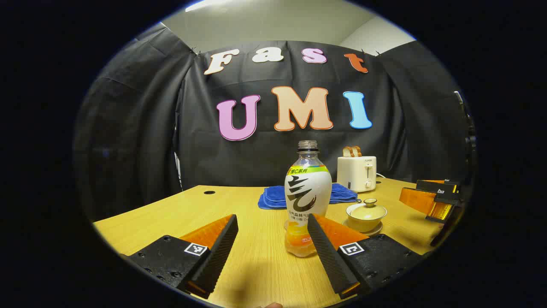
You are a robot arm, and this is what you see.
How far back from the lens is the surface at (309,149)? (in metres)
0.173 metres

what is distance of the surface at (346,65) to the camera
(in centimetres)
71.7 centimetres

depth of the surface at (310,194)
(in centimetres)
15.5 centimetres

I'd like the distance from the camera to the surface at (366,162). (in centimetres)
43.8 centimetres

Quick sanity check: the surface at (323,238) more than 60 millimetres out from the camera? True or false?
true

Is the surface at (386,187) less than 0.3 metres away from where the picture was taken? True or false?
false

